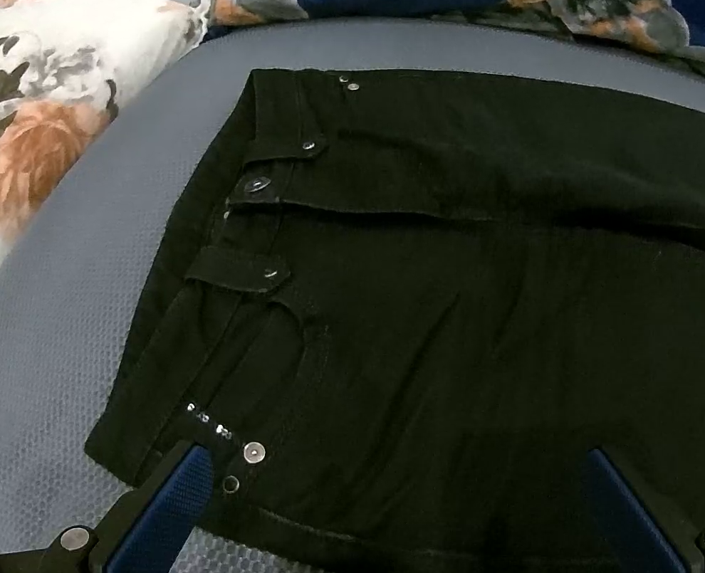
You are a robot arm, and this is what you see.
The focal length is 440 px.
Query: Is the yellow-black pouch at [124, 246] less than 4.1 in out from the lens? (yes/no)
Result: I can't spot any yellow-black pouch.
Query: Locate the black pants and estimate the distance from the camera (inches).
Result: [465, 319], 7.7 in
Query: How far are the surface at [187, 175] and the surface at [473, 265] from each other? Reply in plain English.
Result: Straight-line distance, the surface at [187, 175] to the surface at [473, 265]: 8.1 in.
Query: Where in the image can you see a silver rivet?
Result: [253, 451]
